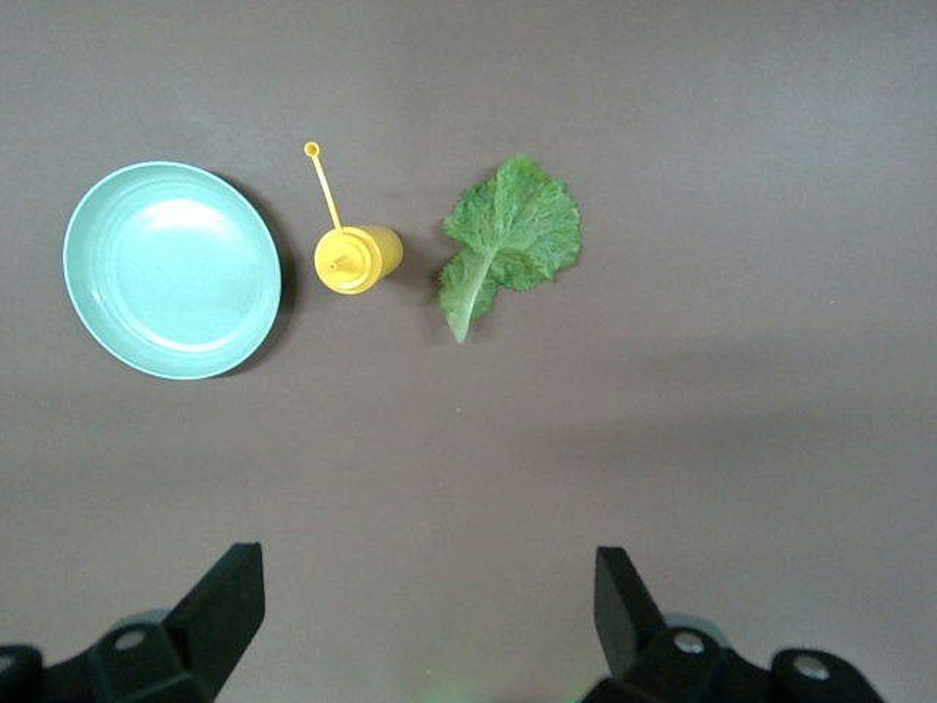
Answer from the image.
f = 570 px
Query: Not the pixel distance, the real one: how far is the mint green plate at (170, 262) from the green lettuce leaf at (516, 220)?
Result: 32.7 cm
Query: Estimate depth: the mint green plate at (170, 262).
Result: Around 53.3 cm.
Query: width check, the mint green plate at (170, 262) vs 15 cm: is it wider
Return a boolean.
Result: true
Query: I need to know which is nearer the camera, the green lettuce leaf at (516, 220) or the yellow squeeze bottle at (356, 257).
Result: I'd say the yellow squeeze bottle.
